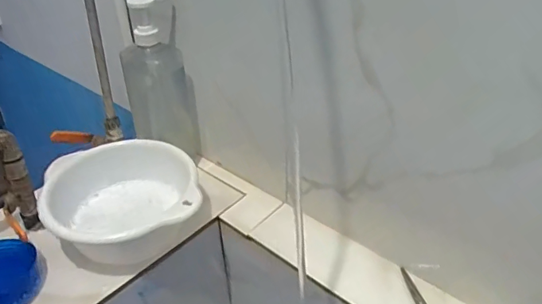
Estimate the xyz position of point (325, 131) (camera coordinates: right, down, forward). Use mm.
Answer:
(67, -26, 584)

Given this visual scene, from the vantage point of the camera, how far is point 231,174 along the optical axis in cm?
74.5

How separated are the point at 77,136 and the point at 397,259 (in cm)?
49.1

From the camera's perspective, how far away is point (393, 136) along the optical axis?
51.4 centimetres

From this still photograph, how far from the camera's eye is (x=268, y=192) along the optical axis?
27.98 inches

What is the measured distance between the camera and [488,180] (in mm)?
465

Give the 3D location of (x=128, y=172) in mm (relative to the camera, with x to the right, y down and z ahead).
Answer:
(-219, 32, 685)

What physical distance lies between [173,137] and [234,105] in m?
0.128

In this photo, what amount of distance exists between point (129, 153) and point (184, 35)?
0.203m

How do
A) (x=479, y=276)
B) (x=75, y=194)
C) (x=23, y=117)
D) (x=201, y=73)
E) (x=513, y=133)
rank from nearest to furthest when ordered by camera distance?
(x=513, y=133) → (x=479, y=276) → (x=75, y=194) → (x=201, y=73) → (x=23, y=117)

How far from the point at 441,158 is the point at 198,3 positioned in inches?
16.11

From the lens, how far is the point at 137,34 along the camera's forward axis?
24.92 inches

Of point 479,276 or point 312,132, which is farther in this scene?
point 312,132

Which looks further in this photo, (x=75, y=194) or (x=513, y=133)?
(x=75, y=194)

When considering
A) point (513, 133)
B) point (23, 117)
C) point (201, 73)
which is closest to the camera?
point (513, 133)

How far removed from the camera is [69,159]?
0.649 metres

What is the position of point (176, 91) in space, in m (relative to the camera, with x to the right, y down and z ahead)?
(-0.147, -0.095, 0.699)

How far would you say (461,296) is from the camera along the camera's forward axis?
0.549m

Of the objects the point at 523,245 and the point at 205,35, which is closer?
the point at 523,245

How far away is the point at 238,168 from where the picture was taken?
750 millimetres

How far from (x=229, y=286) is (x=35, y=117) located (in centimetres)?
110.1

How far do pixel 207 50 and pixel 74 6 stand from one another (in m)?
0.607

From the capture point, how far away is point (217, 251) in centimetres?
67.7
